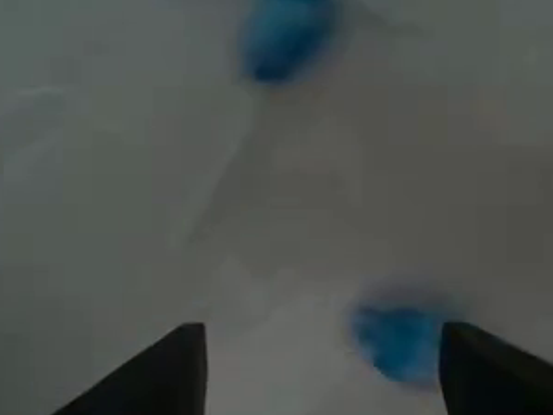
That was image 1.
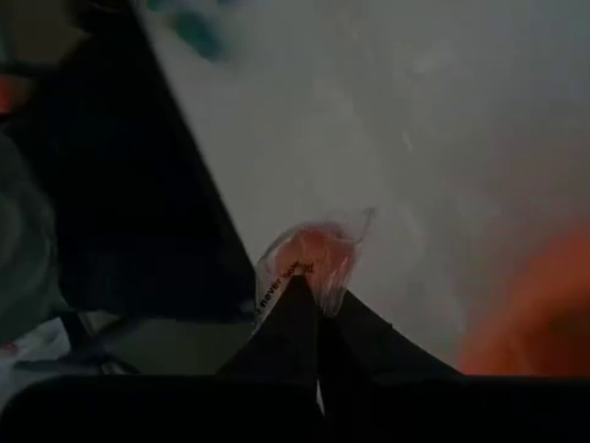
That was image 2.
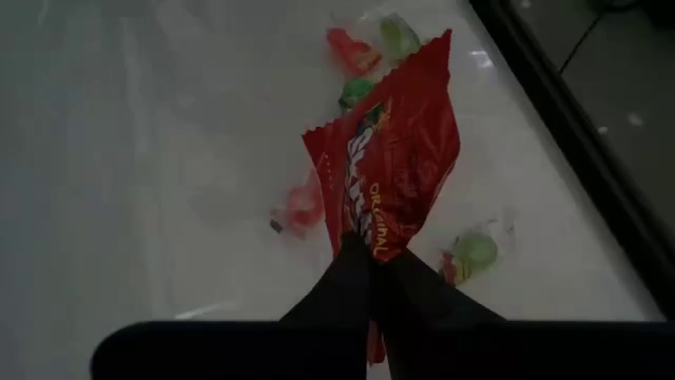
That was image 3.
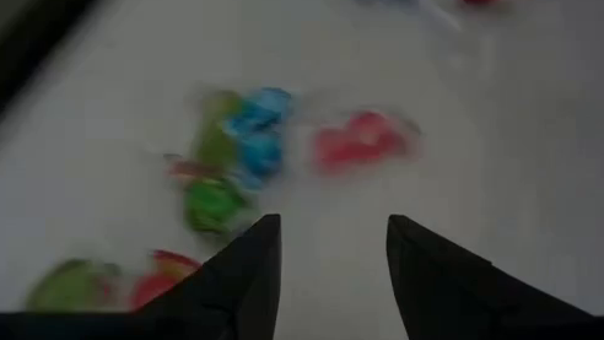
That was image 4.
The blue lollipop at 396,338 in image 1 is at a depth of 169mm.
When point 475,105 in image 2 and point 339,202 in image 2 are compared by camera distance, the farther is point 339,202 in image 2.
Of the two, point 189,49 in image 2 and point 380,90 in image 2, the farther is point 189,49 in image 2.
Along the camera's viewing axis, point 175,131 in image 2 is 336mm out.
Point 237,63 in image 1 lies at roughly 168mm from the camera.
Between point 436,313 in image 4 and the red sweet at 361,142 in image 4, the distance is 132mm.
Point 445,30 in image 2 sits 228mm from the camera.
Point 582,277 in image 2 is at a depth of 226mm.
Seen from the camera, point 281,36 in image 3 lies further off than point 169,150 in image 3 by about 50mm.
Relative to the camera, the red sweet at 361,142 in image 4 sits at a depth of 202mm.
